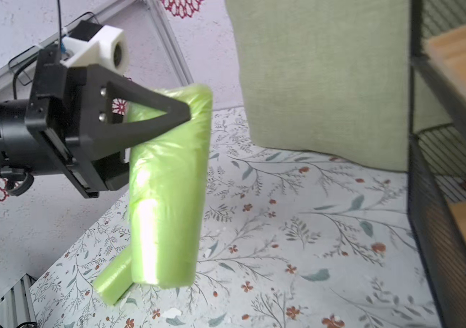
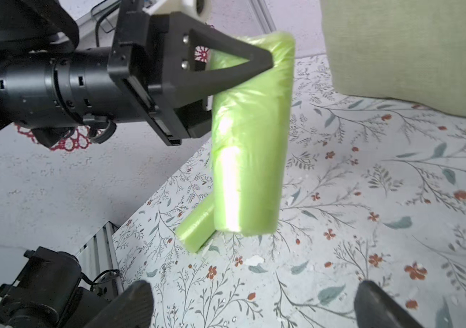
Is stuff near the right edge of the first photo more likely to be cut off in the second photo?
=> Yes.
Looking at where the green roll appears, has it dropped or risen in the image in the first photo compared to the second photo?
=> Dropped.
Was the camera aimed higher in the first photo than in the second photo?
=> Yes.
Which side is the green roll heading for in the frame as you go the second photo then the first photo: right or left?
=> Left.
